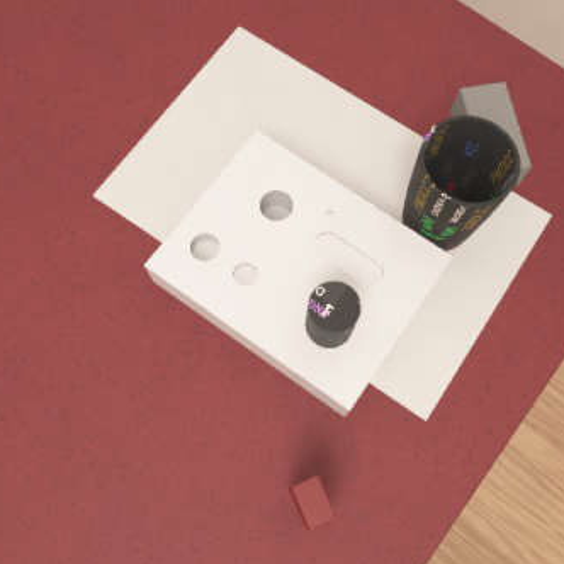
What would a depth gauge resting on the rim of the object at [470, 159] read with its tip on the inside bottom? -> around 10.8 cm
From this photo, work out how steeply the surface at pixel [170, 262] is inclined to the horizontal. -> around 0 degrees
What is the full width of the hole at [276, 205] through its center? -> around 2.8 cm
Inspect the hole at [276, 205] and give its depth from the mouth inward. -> around 3.3 cm
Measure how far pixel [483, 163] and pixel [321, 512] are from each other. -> around 29.9 cm
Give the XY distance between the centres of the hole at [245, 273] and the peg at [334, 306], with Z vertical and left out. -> around 7.7 cm
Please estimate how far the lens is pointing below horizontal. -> around 73 degrees
